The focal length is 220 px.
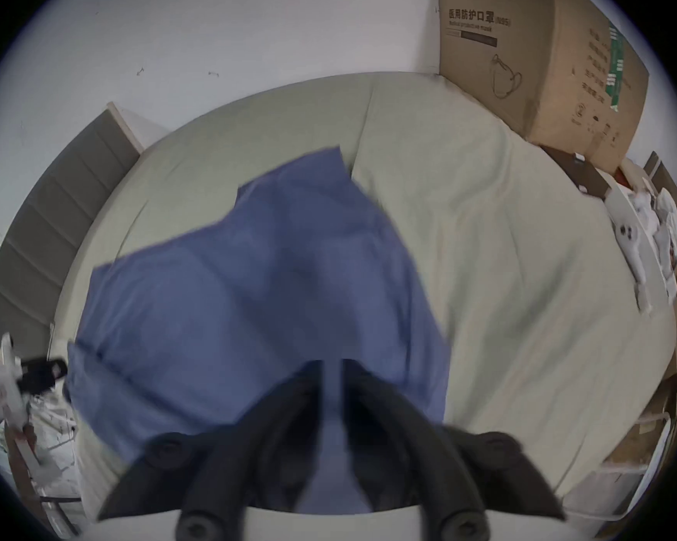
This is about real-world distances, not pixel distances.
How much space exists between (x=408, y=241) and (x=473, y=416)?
0.184m

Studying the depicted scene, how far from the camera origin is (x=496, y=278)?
0.193 m

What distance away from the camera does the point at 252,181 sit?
0.310 meters

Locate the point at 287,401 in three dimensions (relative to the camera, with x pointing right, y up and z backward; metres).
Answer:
(-0.018, -0.047, -0.068)

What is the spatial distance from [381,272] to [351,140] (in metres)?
0.265

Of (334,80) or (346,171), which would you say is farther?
(334,80)

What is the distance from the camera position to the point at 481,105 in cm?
41.3

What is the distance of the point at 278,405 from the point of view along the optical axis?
6.4 centimetres

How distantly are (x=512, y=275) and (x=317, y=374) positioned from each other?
0.747 ft

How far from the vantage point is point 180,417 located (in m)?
0.154

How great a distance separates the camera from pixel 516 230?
21.6cm

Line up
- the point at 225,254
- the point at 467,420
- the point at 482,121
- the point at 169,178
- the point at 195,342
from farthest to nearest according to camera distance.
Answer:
the point at 169,178 > the point at 482,121 > the point at 225,254 > the point at 195,342 > the point at 467,420

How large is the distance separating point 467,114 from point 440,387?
566mm

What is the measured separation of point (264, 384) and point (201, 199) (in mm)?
328

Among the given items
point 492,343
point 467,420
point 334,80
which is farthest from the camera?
point 334,80

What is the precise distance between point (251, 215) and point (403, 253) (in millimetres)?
191

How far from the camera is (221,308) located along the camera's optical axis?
0.215 metres

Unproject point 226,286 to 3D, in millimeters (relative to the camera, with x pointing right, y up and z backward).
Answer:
(-126, -18, -226)

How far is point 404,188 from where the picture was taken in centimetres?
26.5

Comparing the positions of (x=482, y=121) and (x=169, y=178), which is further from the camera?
(x=169, y=178)

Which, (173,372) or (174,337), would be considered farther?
(174,337)

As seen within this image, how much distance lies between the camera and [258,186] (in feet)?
0.958

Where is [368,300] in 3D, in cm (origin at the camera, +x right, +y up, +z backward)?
(2.7, -2.7, -19.8)
